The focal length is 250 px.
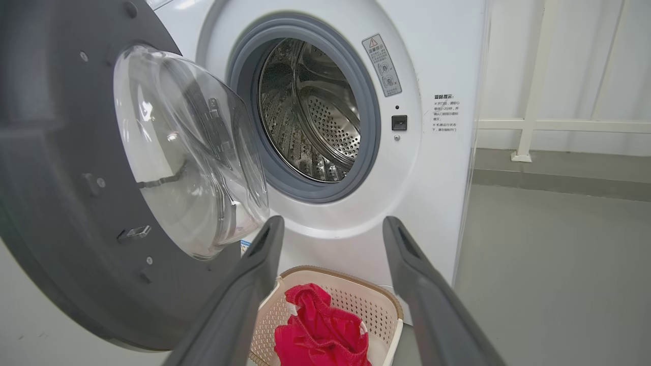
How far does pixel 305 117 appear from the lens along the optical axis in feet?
2.945

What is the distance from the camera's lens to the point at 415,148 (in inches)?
15.02

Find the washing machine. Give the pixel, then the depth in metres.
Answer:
(437, 50), 0.294 metres

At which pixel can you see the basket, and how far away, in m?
(368, 305), 0.554 m

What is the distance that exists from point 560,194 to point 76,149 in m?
1.371

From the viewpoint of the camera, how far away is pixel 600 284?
605mm

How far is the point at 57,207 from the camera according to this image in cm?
15.4

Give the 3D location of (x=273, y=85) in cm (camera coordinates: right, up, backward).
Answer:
(-15.4, 36.1, -75.2)

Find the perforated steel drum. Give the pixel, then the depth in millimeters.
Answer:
[315, 127], 901 millimeters

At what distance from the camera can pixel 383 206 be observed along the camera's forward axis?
0.463 m

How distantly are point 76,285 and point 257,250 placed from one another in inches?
6.84

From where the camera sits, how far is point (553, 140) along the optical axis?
1122 millimetres

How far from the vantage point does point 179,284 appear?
0.262 meters

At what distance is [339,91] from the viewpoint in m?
0.786

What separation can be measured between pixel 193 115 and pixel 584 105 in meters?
1.453

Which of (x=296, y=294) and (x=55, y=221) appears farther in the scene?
(x=296, y=294)

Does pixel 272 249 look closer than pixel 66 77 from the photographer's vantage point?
Yes

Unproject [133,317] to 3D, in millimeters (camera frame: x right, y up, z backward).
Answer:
(-165, -98, -212)

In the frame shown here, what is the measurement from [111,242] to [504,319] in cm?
74.6

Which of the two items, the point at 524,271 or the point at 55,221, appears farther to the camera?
the point at 524,271
